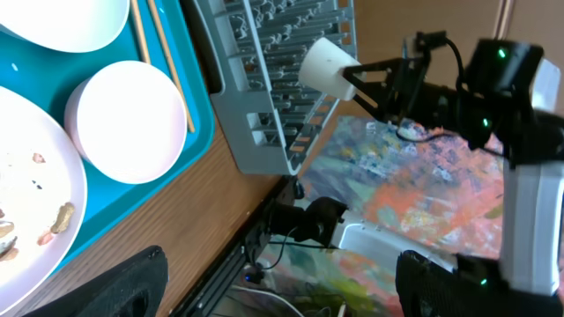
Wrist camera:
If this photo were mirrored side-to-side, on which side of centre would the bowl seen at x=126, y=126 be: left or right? right
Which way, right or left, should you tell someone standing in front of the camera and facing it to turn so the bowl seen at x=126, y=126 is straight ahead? right
